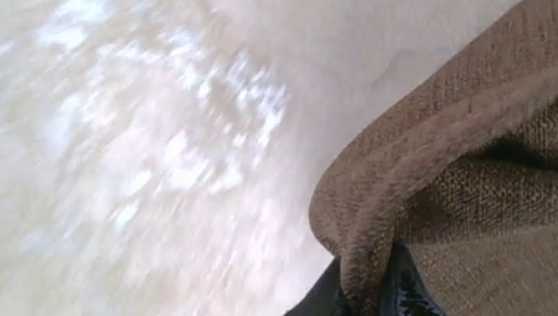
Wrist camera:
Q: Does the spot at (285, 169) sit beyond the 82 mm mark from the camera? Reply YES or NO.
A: YES
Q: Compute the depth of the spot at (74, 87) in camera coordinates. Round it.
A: 21 cm
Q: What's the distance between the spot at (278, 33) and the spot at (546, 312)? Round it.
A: 12 cm
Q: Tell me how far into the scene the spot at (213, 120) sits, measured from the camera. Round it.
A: 20 cm
